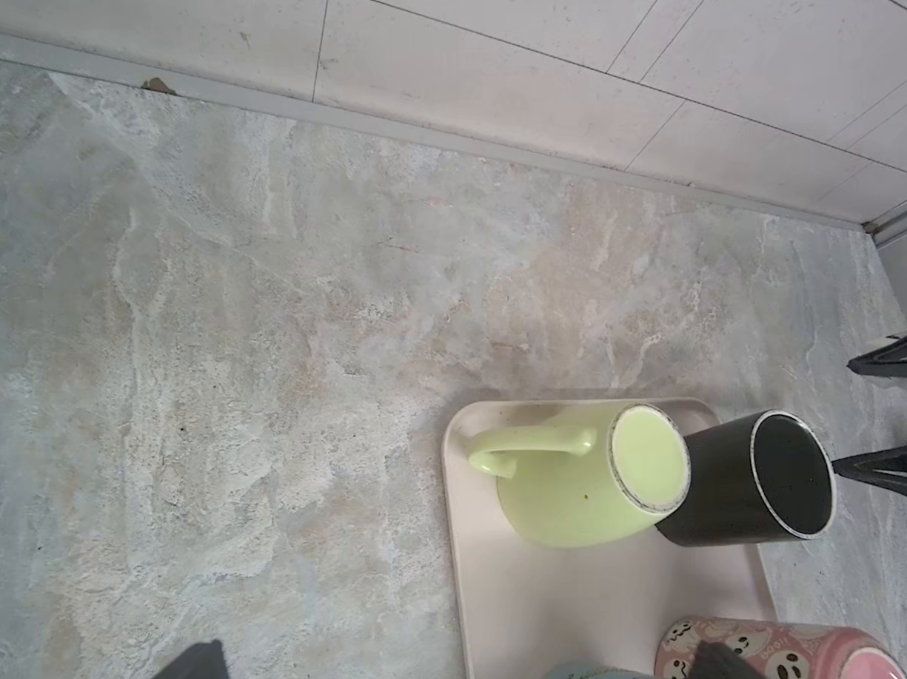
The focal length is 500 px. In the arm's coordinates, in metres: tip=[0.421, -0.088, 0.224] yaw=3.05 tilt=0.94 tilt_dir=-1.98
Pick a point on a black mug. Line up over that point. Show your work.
Black mug: at (761, 473)
Spot straight below the gripper: (310, 624)
Gap right in the image ≈ 0.281 m
Gap up in the image ≈ 0.087 m
Image right, in the arm's axes = (cos(yaw), sin(yaw)) = (cos(3.05), sin(3.05)) = (-0.996, 0.091)
Image up, in the arm's axes = (-sin(yaw), cos(yaw)) = (-0.091, -0.996)
Move = gap right × image right + gap up × image up = 0.281 × (-0.996, 0.091) + 0.087 × (-0.091, -0.996) = (-0.288, -0.061) m
Goal = tip + move = (0.421, -0.088) + (-0.288, -0.061) = (0.133, -0.149) m
Length of the move = √((-0.288)² + (-0.061)²) = 0.294 m
Lined up already (within 0.02 m)? 0.294 ≥ 0.02, so no
